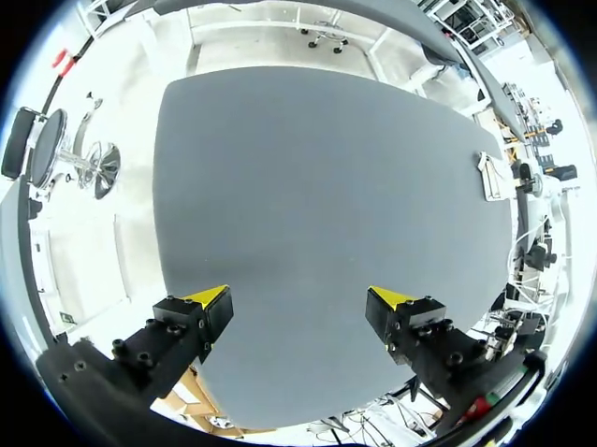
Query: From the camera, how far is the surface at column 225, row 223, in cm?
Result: Around 24.4 centimetres.
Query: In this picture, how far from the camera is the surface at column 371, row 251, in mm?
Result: Estimated at 293 millimetres.
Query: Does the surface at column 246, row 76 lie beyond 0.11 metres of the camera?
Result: yes
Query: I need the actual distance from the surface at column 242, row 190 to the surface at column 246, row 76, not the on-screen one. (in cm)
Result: Straight line: 20.0 centimetres.
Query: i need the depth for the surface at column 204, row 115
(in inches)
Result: The depth is 9.3 inches.
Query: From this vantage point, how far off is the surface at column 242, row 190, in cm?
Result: About 25.0 centimetres.
